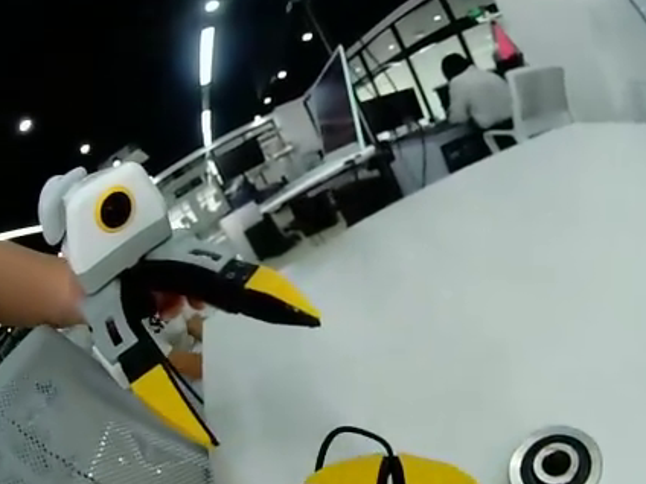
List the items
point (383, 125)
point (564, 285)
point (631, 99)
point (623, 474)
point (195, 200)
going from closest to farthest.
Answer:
1. point (623, 474)
2. point (564, 285)
3. point (631, 99)
4. point (383, 125)
5. point (195, 200)

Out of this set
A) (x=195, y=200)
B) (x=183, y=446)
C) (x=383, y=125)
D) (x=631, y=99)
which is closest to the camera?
(x=183, y=446)

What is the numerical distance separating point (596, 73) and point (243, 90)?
4.00 metres

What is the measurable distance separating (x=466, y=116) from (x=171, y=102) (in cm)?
325.4

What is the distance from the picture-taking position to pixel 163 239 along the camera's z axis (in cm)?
21.5

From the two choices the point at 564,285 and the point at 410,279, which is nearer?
the point at 564,285

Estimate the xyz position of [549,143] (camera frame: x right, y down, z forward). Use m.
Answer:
(0.529, -0.268, 0.624)

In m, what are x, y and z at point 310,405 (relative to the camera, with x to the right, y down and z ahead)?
(-0.013, 0.118, 0.214)

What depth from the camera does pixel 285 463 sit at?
17.1 centimetres

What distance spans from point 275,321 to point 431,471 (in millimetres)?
125

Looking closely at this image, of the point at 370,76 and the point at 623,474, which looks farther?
the point at 370,76

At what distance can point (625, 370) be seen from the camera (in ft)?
0.35

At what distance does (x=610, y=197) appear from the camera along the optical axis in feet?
0.91

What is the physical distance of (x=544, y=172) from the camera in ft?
1.45

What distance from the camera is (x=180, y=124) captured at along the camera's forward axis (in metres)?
3.91

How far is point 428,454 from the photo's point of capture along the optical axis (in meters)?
0.13

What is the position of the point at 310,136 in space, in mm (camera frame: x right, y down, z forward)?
(-249, -1643, 4846)

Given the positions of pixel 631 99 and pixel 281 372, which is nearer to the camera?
pixel 281 372

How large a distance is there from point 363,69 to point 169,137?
2814mm

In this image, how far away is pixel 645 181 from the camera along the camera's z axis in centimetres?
26.9

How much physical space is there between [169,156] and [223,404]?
16.571 ft

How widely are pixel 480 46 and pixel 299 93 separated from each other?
2.92m

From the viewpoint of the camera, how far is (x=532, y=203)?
0.35m
